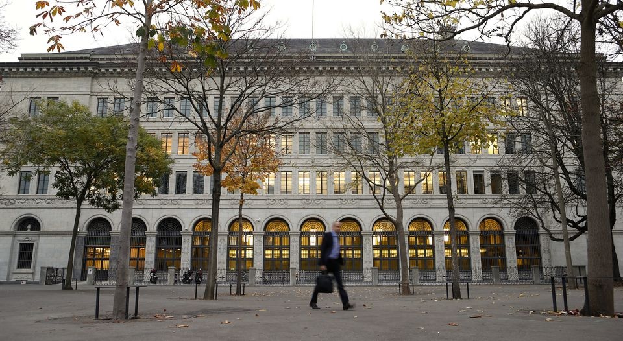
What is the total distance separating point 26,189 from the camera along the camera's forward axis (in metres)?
36.4

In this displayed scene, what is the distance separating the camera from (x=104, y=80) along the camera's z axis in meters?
38.2

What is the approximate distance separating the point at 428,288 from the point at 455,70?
13.8m

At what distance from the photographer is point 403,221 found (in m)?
35.6

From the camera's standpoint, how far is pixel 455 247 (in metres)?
17.3

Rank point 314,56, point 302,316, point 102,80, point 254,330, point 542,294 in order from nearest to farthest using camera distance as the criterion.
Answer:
1. point 254,330
2. point 302,316
3. point 542,294
4. point 314,56
5. point 102,80

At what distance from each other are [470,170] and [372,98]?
18029mm

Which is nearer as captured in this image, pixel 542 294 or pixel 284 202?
pixel 542 294

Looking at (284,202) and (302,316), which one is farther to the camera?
(284,202)

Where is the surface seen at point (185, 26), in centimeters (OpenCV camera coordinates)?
(-273, -314, 995)

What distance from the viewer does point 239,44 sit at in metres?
23.3

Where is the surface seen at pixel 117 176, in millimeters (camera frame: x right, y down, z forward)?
(-10328, 328, 24297)

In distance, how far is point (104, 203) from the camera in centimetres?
2516

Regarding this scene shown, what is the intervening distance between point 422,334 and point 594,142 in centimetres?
570

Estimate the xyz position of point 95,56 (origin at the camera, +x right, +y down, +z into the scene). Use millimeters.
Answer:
(-18031, -9488, 38094)

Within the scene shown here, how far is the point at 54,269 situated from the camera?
1255 inches

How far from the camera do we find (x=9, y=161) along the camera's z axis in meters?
17.4

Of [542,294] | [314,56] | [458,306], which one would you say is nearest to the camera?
[458,306]

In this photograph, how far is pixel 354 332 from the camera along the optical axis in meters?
7.17

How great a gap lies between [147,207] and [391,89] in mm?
20747

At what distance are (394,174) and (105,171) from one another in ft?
49.2

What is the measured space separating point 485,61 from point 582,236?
1540 cm

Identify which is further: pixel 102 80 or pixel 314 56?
pixel 102 80
